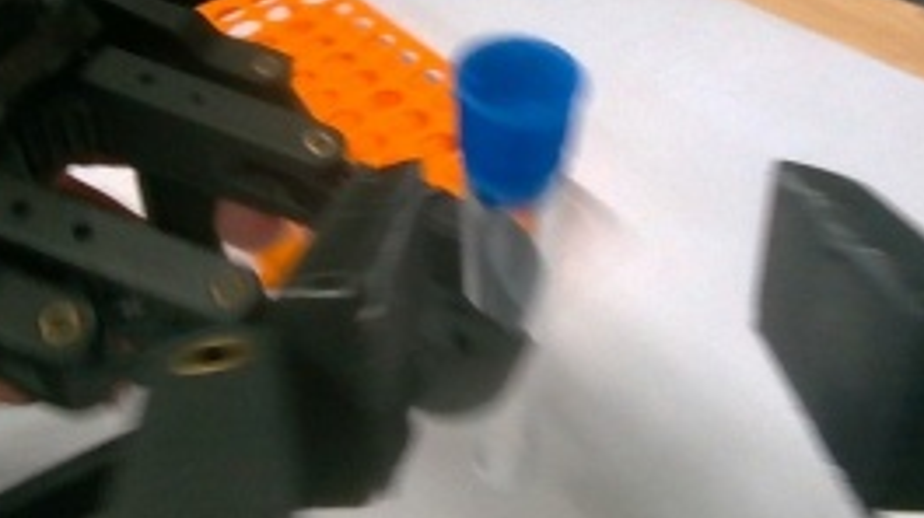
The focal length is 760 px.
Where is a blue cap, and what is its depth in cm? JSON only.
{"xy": [519, 78], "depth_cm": 9.7}
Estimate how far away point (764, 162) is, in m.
0.370
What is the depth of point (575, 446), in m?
0.275
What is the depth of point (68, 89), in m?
0.139
